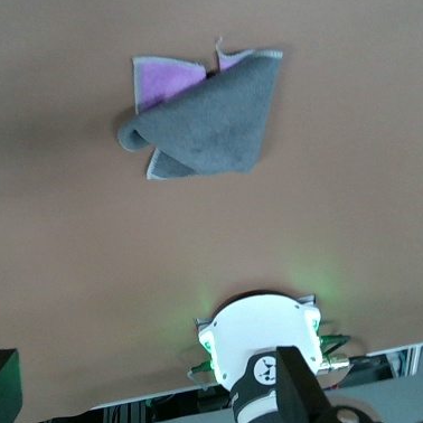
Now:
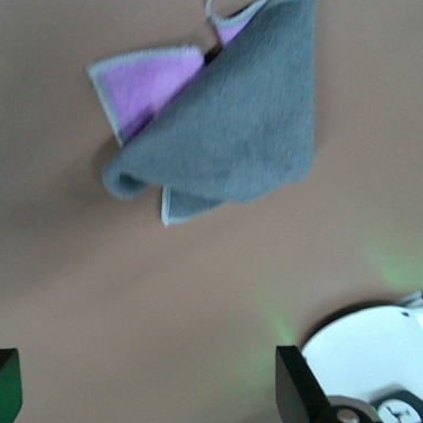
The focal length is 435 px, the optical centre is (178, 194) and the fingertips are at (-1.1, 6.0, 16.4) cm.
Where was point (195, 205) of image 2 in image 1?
[172, 169]
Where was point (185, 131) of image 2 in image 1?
[182, 114]
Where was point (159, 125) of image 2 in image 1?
[167, 106]
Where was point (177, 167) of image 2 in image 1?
[170, 136]
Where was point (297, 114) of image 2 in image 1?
[253, 126]
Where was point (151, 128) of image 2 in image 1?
[162, 106]
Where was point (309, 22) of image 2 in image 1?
[273, 73]
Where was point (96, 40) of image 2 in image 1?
[143, 43]
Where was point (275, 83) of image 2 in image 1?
[245, 102]
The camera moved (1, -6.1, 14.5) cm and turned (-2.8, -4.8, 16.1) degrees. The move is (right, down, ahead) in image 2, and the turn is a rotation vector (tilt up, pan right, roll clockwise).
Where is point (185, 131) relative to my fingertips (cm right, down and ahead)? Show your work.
Match in image 1: (182, 114)
Lens distortion: small
Without the rotation = (182, 114) rotated by (2.8, 4.8, -16.1) degrees = (193, 89)
Disparity in y = 89 - 131 = -42 px
Pixels from centre = 89 - 194 = -105 px
Depth = (focal length × move down - pixels from centre × move ahead) / disparity = (435 × (-6.1) - (-105) × 14.5) / (-42) = (-2653.5 - (-1522.5)) / (-42) = -1131 / (-42) = 26.9 cm
Right of the camera = (x - centre x) × depth / focal length = (185 - 178) × 26.9 / 435 = 0.4 cm
Down from the camera = (y - centre y) × depth / focal length = (131 - 194) × 26.9 / 435 = -3.9 cm
Offset = (right, down, depth) - fingertips = (0.4, -3.9, 26.9) - (-1.1, 6.0, 16.4) = (1.5, -9.9, 10.5) cm
Between the fingers? no
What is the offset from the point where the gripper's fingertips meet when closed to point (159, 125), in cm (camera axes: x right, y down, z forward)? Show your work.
Match in image 1: (167, 106)
Lens distortion: small
Without the rotation = (167, 106) rotated by (2.8, 4.8, -16.1) degrees = (176, 85)
Disparity in y = 85 - 125 = -40 px
Pixels from centre = 85 - 194 = -109 px
Depth = (focal length × move down - pixels from centre × move ahead) / disparity = (435 × (-6.1) - (-109) × 14.5) / (-40) = (-2653.5 - (-1580.5)) / (-40) = -1073 / (-40) = 26.8 cm
Right of the camera = (x - centre x) × depth / focal length = (159 - 178) × 26.8 / 435 = -1.2 cm
Down from the camera = (y - centre y) × depth / focal length = (125 - 194) × 26.8 / 435 = -4.3 cm
Offset = (right, down, depth) - fingertips = (-1.2, -4.3, 26.8) - (-1.1, 6.0, 16.4) = (-0.1, -10.3, 10.4) cm
Between the fingers? no
